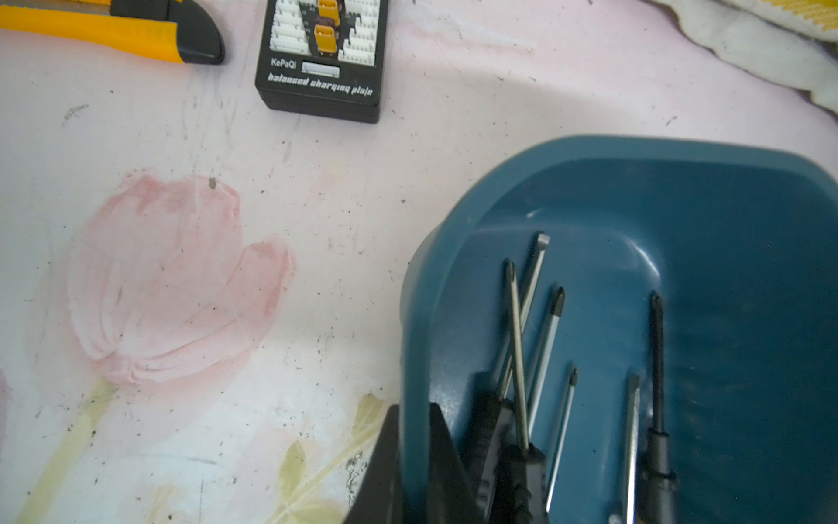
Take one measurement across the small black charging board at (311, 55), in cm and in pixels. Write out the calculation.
True span ~ 6.7 cm
Edge pixels: (260, 51), (383, 62)
Span in pixels = sqrt((383 - 260)**2 + (62 - 51)**2) = 123 px
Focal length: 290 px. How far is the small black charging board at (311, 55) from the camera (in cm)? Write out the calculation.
Depth = focal length * true span / span in pixels = 290 * 6.7 / 123 = 15.8 cm
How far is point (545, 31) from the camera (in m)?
0.20
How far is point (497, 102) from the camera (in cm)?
18.6
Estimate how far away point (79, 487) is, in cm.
14.1
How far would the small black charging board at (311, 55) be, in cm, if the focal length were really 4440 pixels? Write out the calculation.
Depth = focal length * true span / span in pixels = 4440 * 6.7 / 123 = 241.9 cm
